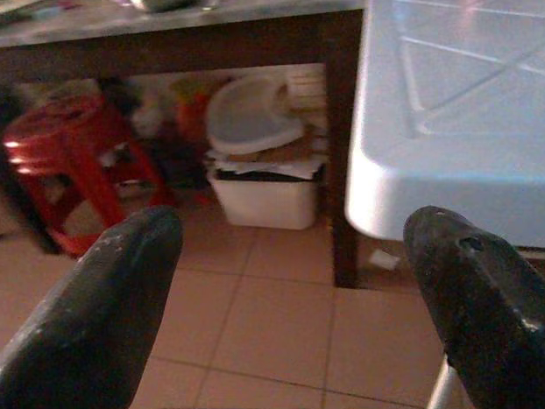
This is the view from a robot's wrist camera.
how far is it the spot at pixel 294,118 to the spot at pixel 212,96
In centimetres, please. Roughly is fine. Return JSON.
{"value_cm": 32}

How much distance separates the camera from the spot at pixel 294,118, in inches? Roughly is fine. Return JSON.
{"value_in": 39}

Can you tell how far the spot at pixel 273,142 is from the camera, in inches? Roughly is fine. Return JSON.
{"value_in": 38}

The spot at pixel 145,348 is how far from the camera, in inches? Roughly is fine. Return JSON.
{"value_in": 3}

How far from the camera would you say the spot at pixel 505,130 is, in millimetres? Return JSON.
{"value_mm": 170}

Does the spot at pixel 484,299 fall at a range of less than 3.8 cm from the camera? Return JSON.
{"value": false}

